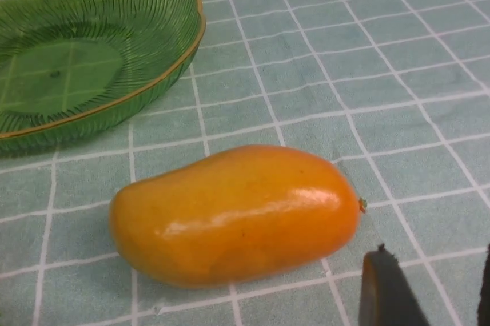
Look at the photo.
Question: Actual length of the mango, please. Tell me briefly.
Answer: That's around 112 mm.

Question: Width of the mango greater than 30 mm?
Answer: yes

